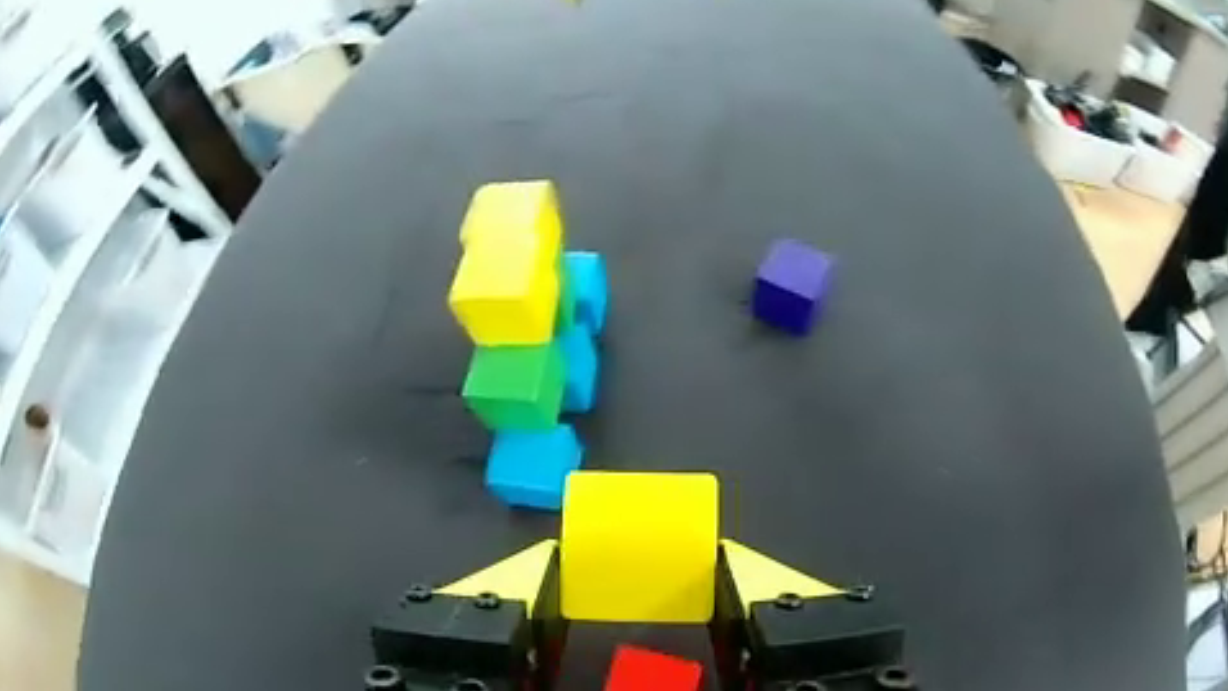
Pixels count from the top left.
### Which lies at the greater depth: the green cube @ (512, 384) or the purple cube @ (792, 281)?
The purple cube

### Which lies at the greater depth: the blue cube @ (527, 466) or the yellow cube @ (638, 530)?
The blue cube

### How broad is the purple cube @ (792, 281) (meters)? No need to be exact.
Approx. 0.03 meters

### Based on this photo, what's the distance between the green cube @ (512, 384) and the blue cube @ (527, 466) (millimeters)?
Approx. 36 millimeters

